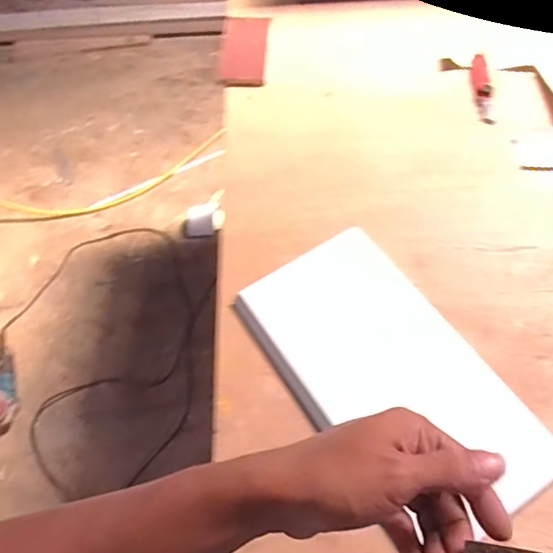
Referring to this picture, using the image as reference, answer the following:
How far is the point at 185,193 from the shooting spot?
1.95 m

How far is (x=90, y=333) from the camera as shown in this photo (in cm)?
163.8

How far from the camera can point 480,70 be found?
0.94 meters

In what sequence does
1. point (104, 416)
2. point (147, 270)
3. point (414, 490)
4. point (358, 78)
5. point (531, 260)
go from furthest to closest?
point (147, 270) → point (104, 416) → point (358, 78) → point (531, 260) → point (414, 490)

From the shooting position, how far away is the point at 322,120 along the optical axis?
36.57 inches

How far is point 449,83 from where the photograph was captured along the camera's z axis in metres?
0.94

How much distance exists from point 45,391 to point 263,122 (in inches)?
41.95

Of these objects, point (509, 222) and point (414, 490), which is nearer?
point (414, 490)

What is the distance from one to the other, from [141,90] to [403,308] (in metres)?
1.90

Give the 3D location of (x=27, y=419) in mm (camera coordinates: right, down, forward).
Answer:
(-692, 398, 1464)

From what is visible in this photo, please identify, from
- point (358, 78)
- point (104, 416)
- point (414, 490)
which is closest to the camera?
point (414, 490)

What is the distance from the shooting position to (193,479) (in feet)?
0.98

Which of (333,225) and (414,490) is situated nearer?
(414,490)

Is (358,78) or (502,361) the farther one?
(358,78)

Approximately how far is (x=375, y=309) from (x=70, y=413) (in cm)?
112.2

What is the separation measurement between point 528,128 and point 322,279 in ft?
1.48

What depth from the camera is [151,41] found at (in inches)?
90.71

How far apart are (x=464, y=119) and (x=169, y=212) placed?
1245 millimetres

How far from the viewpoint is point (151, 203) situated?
1.90 m

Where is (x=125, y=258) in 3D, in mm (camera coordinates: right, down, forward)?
(-502, -61, 1748)

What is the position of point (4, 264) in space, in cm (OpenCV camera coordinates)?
(-90.8, -3.9, 175.6)

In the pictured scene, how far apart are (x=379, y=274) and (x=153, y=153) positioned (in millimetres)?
1570

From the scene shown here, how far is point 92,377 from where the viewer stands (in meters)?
1.56
